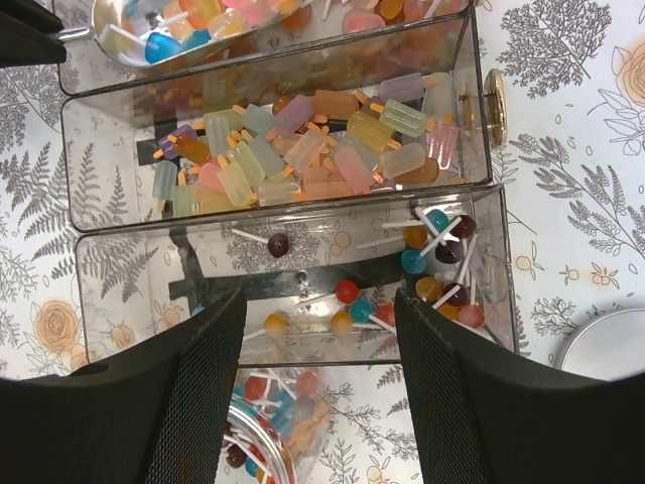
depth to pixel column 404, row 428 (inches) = 9.7
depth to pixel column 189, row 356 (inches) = 3.5
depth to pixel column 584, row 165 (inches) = 8.8
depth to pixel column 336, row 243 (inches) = 10.0
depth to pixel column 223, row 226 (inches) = 10.5
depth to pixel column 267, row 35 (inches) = 10.1
